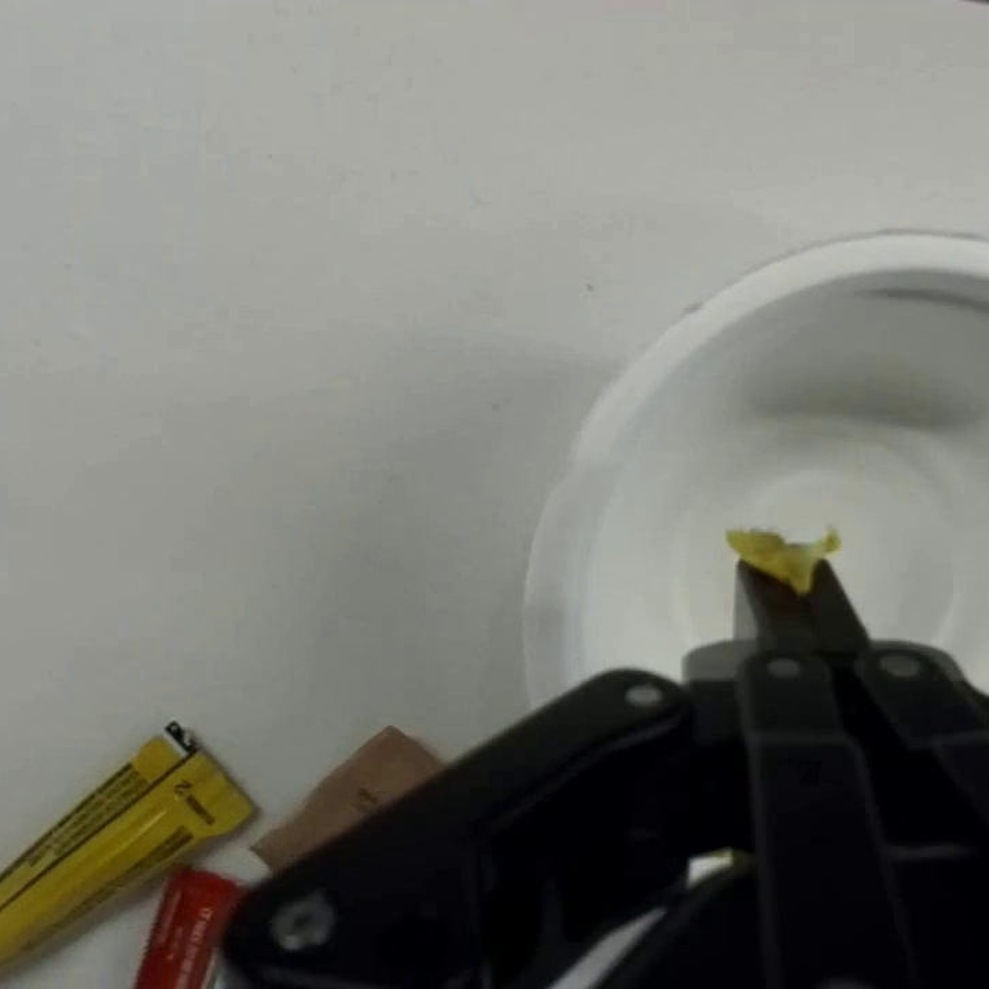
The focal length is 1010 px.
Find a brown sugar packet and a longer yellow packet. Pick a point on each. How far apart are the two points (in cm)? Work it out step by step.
Brown sugar packet: pixel (390, 764), depth ≈ 25.1 cm
Longer yellow packet: pixel (165, 805), depth ≈ 24.3 cm
Difference in the image plane ≈ 5.3 cm
Depth difference = 25.1 - 24.3 = 0.8 cm
Distance = sqrt(difference in the image plane^2 + depth difference^2) = sqrt(5.3^2 + 0.8^2) = 5.4 cm
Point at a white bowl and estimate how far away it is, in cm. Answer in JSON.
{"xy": [915, 393], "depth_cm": 24.2}
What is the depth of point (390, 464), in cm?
24.5
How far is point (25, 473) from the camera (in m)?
0.236
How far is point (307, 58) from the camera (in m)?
0.232
